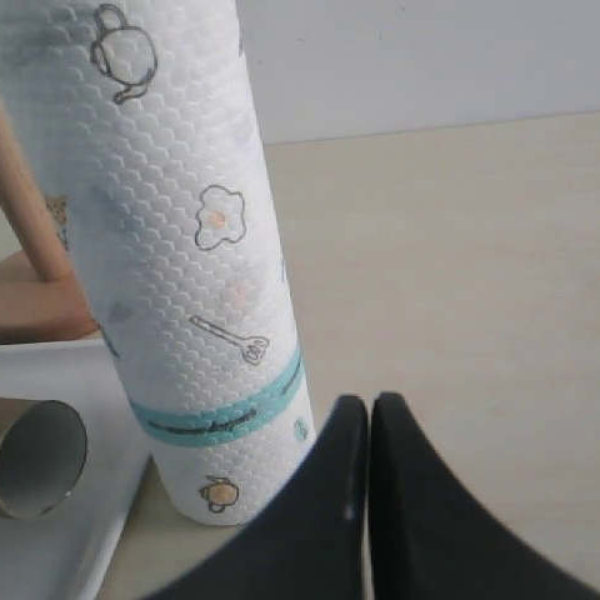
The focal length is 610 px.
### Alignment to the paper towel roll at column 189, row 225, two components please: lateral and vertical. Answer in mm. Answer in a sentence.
Shift 61mm left and 14mm up.

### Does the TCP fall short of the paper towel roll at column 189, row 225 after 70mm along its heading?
Yes

